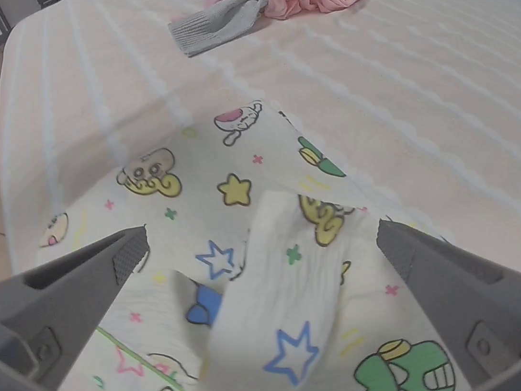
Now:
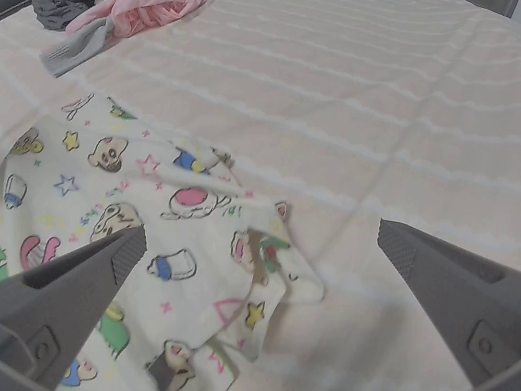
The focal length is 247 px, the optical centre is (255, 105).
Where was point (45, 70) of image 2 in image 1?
[175, 44]
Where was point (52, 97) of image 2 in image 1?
[185, 85]
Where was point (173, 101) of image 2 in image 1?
[368, 135]
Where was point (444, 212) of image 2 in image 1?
out of view
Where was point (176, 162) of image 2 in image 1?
hidden
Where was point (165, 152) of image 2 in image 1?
hidden
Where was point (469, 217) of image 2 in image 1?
out of view
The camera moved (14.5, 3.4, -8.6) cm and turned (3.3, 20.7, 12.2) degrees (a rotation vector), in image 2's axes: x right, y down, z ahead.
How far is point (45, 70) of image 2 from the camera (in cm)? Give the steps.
Same point in image 1: (175, 44)
Lens distortion: too large to triangulate
Depth by eye ≈ 39.9 cm
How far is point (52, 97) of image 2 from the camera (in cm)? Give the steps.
Same point in image 1: (185, 85)
Lens distortion: too large to triangulate
Depth by eye ≈ 33.8 cm
